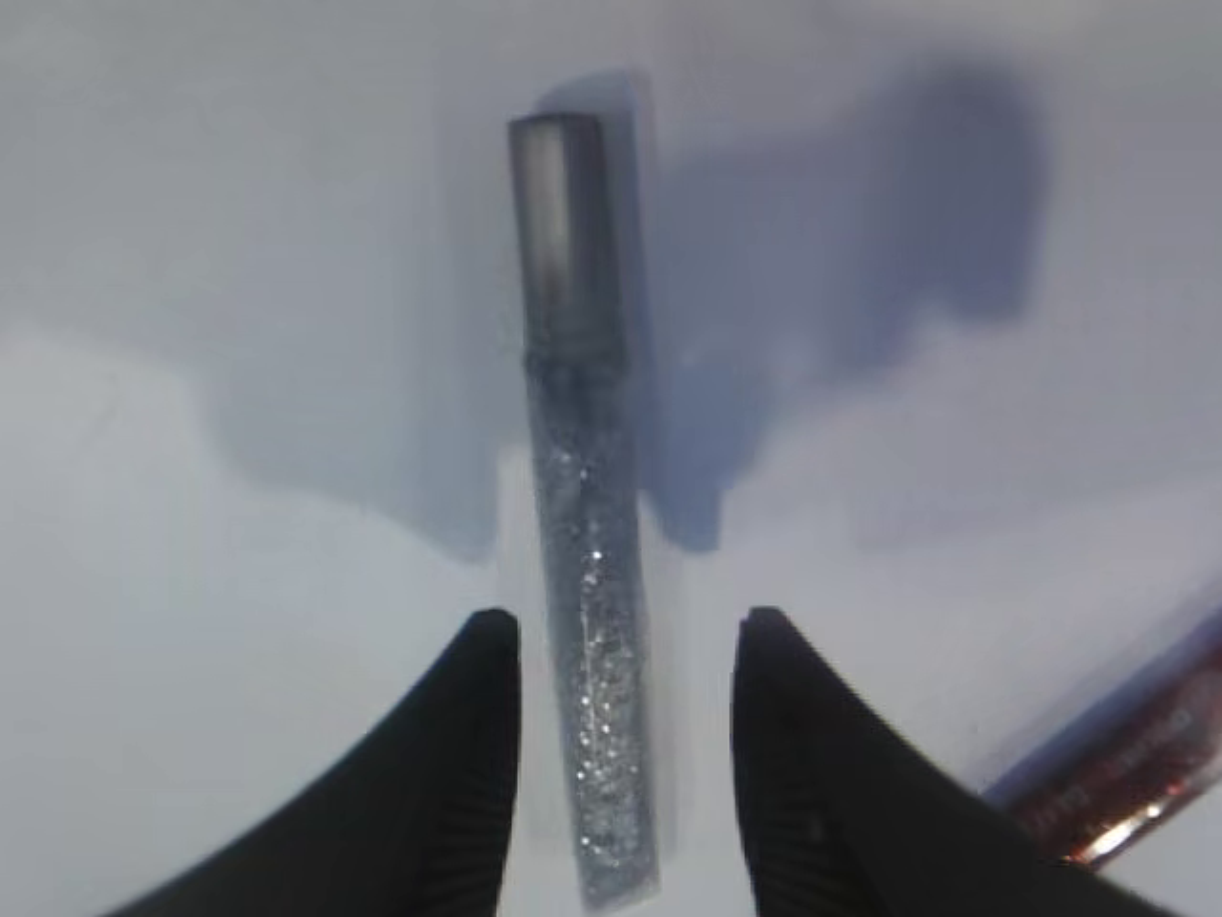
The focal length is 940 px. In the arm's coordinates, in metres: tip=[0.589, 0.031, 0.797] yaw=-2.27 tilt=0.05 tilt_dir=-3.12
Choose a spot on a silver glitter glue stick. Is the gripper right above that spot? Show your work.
Silver glitter glue stick: pixel (583, 575)
Spot straight below the gripper: (623, 584)
Gap right in the picture ~ -0.006 m
Gap up in the picture ~ 0.001 m
Picture right, in the arm's axes = (cos(yaw), sin(yaw)) = (cos(-2.27), sin(-2.27)) = (-0.644, -0.765)
Picture up, in the arm's axes = (-sin(yaw), cos(yaw)) = (0.765, -0.644)
Move = gap right * picture right + gap up * picture up = -0.006 * (-0.644, -0.765) + 0.001 * (0.765, -0.644) = (0.005, 0.004) m
New position = tip + move = (0.589, 0.031) + (0.005, 0.004) = (0.594, 0.035) m
Distance to move = sqrt(0.005**2 + 0.004**2) = 0.006 m
Lined up (within 0.02 m)? 0.006 < 0.02, so yes
